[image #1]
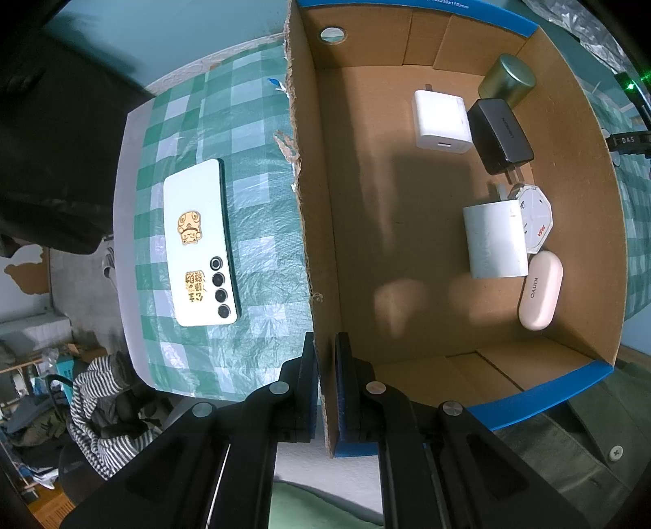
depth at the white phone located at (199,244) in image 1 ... 216 millimetres
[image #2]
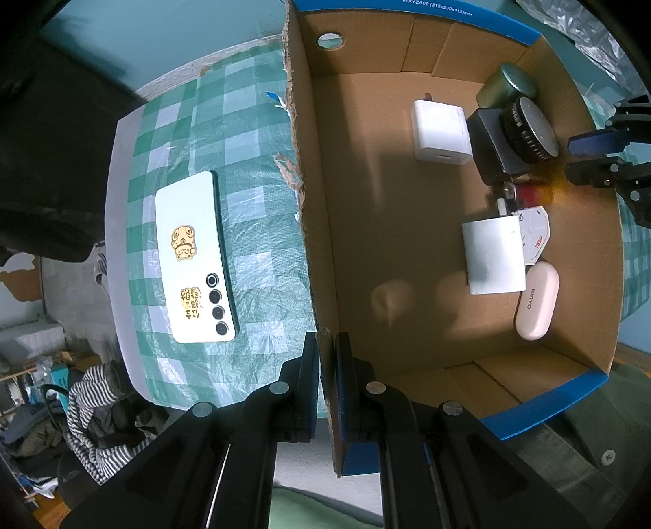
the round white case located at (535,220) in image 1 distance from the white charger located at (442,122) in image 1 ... 121 millimetres
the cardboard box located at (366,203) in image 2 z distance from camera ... 197 millimetres
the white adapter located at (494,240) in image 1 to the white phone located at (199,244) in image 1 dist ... 254 millimetres
